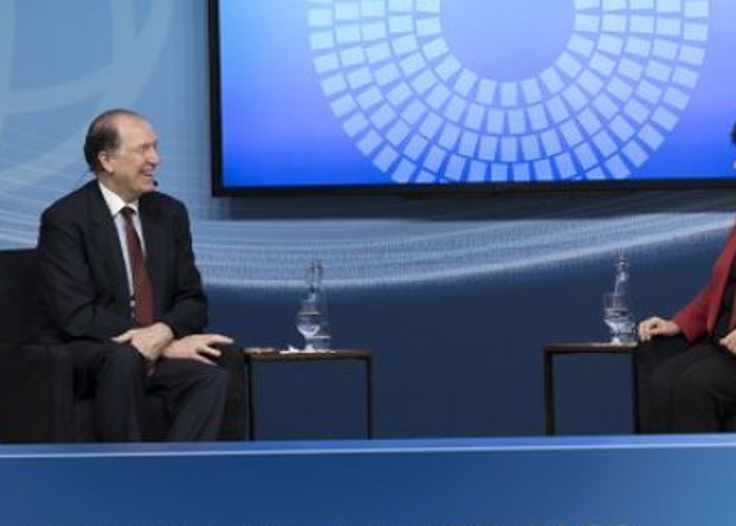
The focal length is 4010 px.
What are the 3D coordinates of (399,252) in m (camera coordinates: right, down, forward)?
(0.10, -0.03, 13.13)

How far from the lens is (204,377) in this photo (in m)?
11.1

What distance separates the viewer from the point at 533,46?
1282 centimetres

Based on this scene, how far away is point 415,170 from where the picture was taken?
42.4 ft

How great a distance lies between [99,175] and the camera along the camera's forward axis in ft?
37.3

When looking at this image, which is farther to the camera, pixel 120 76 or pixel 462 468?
pixel 120 76

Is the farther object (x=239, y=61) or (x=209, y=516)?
(x=239, y=61)

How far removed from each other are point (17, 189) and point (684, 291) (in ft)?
7.28

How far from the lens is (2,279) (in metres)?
11.5

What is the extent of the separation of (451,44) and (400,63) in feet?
0.57

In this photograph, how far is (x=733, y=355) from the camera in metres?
11.2

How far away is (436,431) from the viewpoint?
519 inches

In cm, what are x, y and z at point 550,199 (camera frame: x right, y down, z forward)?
(59, -21, 1298)

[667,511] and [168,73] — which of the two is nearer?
[667,511]

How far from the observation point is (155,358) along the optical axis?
436 inches

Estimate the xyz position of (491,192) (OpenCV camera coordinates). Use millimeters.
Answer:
(397, -227, 12870)

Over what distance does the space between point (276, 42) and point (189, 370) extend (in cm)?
208

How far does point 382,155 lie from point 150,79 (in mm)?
815

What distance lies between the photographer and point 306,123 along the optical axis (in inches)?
509

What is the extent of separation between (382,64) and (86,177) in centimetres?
105

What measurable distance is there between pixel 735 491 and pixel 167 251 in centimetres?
719
